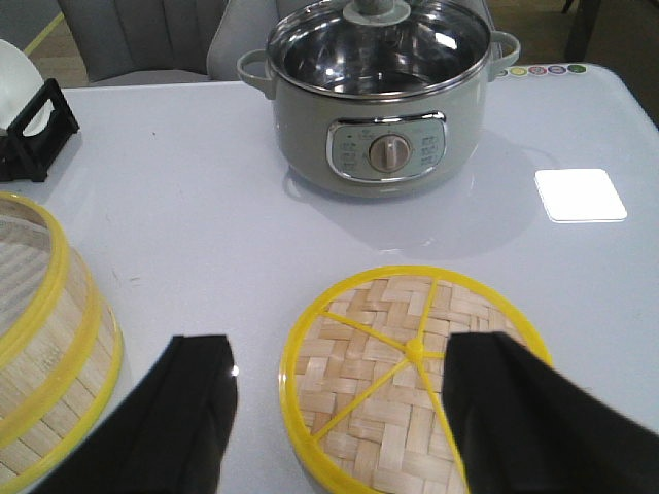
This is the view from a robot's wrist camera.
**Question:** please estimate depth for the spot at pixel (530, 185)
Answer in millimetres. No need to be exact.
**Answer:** 589 mm.

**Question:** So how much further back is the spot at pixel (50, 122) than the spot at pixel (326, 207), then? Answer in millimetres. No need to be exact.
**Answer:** 92 mm.

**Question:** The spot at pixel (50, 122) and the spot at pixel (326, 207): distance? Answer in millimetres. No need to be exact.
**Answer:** 394 mm.

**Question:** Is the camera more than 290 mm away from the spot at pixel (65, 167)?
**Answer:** Yes.

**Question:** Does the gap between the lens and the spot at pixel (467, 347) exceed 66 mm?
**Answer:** Yes.

